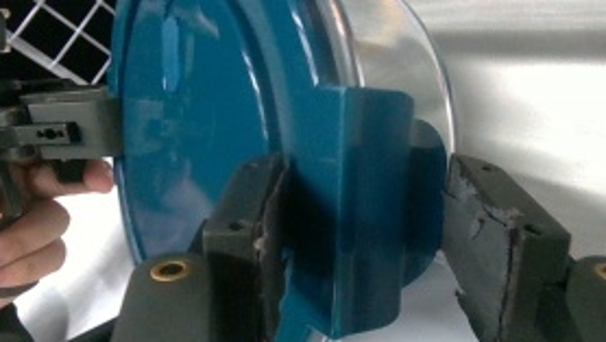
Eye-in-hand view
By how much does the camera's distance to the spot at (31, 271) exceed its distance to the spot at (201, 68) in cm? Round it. 13 cm.
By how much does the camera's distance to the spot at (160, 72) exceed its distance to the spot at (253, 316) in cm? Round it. 10 cm.
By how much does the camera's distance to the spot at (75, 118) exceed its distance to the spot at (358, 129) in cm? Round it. 11 cm.
